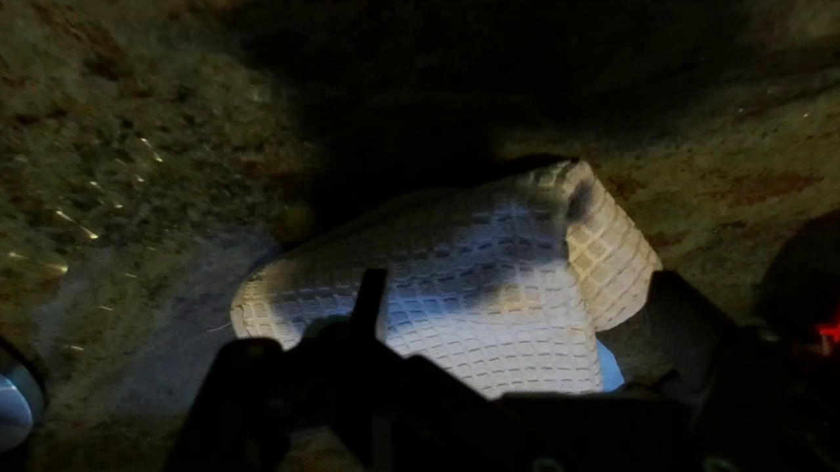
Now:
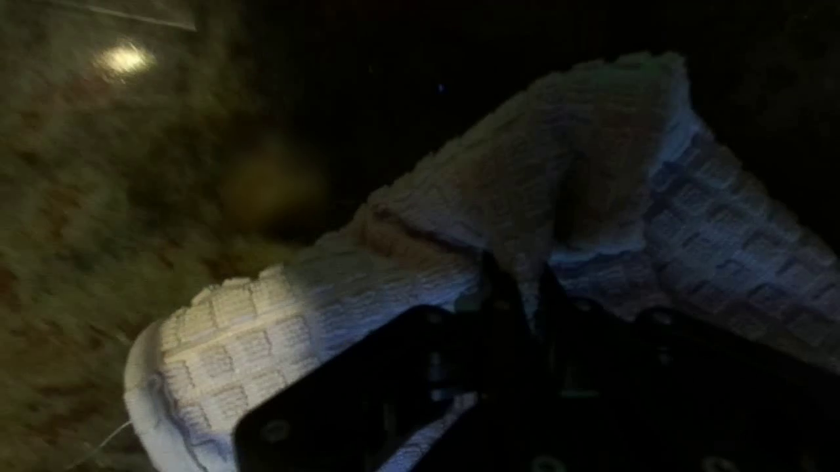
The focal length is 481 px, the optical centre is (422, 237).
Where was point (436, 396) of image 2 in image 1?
on the gripper
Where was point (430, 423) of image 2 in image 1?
on the gripper
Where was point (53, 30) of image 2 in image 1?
out of view
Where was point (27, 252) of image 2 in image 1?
out of view
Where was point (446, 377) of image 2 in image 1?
on the gripper
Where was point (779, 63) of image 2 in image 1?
out of view
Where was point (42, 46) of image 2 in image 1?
out of view
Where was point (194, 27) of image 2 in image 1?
out of view
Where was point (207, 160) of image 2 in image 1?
out of view
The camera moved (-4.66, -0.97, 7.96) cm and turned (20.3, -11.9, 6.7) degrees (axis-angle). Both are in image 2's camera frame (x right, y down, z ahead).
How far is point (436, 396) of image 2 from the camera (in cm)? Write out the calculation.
Same point in image 1: it moves with the camera, so can't triangulate
Depth ≈ 12.3 cm
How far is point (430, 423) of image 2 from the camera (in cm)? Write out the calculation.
Same point in image 1: it moves with the camera, so can't triangulate
Depth ≈ 12.3 cm
